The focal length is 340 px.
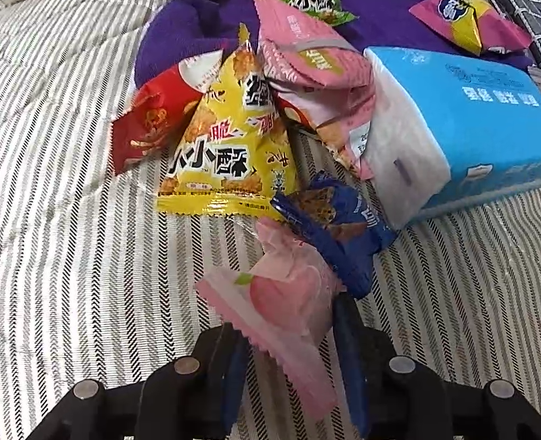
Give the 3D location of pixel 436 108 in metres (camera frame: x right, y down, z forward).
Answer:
(0.074, -0.051, 0.133)

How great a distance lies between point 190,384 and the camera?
2.78 inches

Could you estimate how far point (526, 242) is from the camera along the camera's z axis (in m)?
0.177

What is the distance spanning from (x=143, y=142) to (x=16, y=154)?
0.100 m

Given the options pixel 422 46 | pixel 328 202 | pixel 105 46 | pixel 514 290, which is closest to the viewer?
pixel 328 202

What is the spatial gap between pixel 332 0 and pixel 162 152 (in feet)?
0.545

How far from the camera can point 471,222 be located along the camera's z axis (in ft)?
0.583

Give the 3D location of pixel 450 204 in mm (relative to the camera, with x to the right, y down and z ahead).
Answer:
(92, -8, 154)

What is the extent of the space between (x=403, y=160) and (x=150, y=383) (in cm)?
13.4

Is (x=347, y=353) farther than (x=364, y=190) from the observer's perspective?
No

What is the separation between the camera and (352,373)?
0.078 m

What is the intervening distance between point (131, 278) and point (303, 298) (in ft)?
0.266

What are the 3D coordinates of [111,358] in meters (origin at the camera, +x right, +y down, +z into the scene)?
(-0.067, 0.058, 0.122)

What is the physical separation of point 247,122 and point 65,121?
0.126 metres

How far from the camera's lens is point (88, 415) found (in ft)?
0.185

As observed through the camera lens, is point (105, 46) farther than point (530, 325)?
Yes

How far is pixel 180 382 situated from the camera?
7.0 centimetres

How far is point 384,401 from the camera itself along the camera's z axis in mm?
65

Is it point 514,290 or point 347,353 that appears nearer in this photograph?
point 347,353

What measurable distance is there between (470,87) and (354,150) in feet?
0.243

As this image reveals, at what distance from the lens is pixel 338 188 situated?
14.6 cm

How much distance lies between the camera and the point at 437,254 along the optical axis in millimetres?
164

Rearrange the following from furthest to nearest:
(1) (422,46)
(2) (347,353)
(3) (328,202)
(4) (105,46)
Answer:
(1) (422,46) > (4) (105,46) > (3) (328,202) > (2) (347,353)
